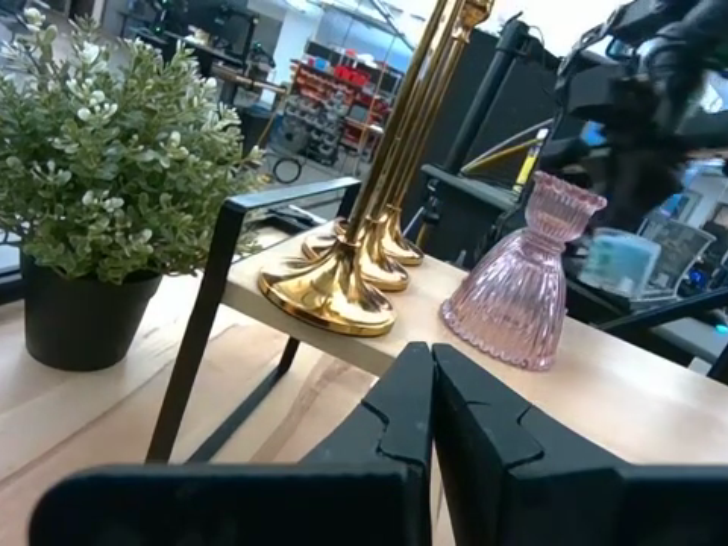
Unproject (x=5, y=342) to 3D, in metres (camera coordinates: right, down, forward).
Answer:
(-0.246, 0.047, 0.345)

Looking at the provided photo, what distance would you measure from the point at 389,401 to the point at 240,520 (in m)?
0.042

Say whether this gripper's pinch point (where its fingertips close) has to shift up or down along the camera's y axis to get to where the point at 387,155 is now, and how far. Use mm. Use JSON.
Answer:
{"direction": "up", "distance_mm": 70}

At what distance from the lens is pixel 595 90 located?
1.272 feet

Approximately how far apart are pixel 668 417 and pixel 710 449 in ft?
0.077

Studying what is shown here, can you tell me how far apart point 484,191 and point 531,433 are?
111.1 centimetres

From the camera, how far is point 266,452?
13.20 inches

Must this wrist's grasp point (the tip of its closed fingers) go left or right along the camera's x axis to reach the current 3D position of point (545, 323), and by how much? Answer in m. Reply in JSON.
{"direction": "right", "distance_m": 0.080}

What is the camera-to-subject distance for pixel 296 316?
0.685 ft

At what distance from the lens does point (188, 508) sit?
3.6cm

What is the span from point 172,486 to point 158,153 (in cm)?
26.3

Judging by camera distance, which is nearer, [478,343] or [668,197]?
[478,343]

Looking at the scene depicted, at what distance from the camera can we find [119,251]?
26.9 cm

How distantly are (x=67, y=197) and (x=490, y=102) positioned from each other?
111.6 centimetres

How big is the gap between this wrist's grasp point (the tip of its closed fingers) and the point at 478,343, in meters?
0.149

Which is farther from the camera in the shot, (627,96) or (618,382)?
(627,96)

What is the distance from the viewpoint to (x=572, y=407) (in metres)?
0.222

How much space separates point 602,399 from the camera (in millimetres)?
244

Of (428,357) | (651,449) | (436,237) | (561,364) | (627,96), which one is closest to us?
(428,357)

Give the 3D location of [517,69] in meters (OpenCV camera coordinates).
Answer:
(0.376, -0.497, 1.180)

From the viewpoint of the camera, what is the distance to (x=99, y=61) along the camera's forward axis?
0.909 feet

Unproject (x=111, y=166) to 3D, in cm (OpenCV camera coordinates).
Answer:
(-13.1, -5.6, 26.0)

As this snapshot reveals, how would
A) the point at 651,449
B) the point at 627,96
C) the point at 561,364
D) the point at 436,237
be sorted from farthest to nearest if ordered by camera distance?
1. the point at 436,237
2. the point at 627,96
3. the point at 561,364
4. the point at 651,449

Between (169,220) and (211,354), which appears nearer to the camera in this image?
(169,220)

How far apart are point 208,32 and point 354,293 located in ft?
12.106

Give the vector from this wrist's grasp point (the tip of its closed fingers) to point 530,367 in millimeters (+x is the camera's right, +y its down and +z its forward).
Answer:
(70, 28, 138)

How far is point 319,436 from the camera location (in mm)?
371
